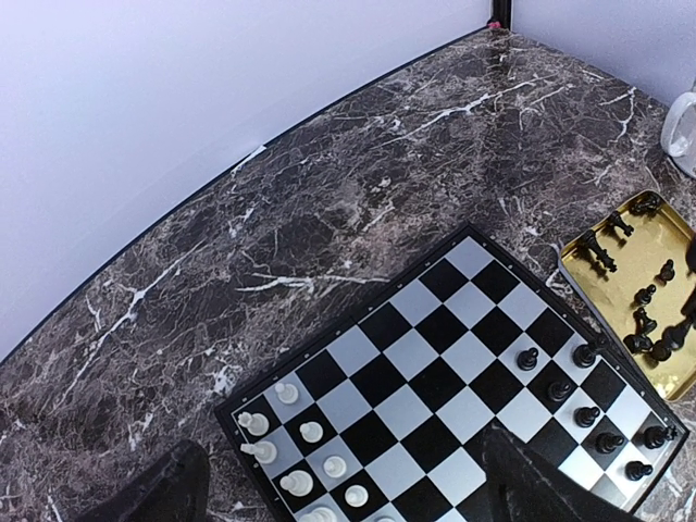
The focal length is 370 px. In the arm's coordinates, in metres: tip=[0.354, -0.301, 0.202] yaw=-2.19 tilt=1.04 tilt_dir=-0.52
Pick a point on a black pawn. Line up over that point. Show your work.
Black pawn: at (527, 358)
Going straight down, the gripper lands at: (390, 476)
Gap right in the picture: about 0.108 m
Gap up in the picture: about 0.072 m
Picture right, in the arm's axes = (cos(yaw), sin(yaw)) = (cos(-2.19), sin(-2.19)) = (-0.580, -0.814)
Picture up, in the arm's axes = (-sin(yaw), cos(yaw)) = (0.814, -0.580)
Move = gap right * picture right + gap up * picture up = 0.108 * (-0.580, -0.814) + 0.072 * (0.814, -0.580) = (-0.004, -0.130) m
New position = tip + move = (0.354, -0.301) + (-0.004, -0.130) = (0.350, -0.431) m
Distance to move = sqrt((-0.004)^2 + (-0.130)^2) = 0.130 m
Lined up to begin with (within 0.02 m)? 0.130 >= 0.02, so no
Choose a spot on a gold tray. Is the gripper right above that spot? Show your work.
Gold tray: at (660, 238)
Going straight down, the gripper lands at: (390, 476)
Gap right in the picture: about 0.303 m
Gap up in the picture: about 0.172 m
Picture right, in the arm's axes = (cos(yaw), sin(yaw)) = (cos(-2.19), sin(-2.19)) = (-0.580, -0.814)
Picture up, in the arm's axes = (-sin(yaw), cos(yaw)) = (0.814, -0.580)
Move = gap right * picture right + gap up * picture up = 0.303 * (-0.580, -0.814) + 0.172 * (0.814, -0.580) = (-0.036, -0.346) m
New position = tip + move = (0.354, -0.301) + (-0.036, -0.346) = (0.318, -0.647) m
Distance to move = sqrt((-0.036)^2 + (-0.346)^2) = 0.348 m
Lined up (within 0.02 m)? 0.348 >= 0.02, so no
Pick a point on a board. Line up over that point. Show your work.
Board: at (405, 381)
Going straight down, the gripper lands at: (390, 476)
Gap right in the picture: about 0.015 m
Gap up in the picture: about 0.071 m
Picture right, in the arm's axes = (cos(yaw), sin(yaw)) = (cos(-2.19), sin(-2.19)) = (-0.580, -0.814)
Picture up, in the arm's axes = (-sin(yaw), cos(yaw)) = (0.814, -0.580)
Move = gap right * picture right + gap up * picture up = 0.015 * (-0.580, -0.814) + 0.071 * (0.814, -0.580) = (0.049, -0.053) m
New position = tip + move = (0.354, -0.301) + (0.049, -0.053) = (0.403, -0.354) m
Distance to move = sqrt(0.049^2 + (-0.053)^2) = 0.072 m
Lined up to begin with (within 0.02 m)? 0.072 >= 0.02, so no
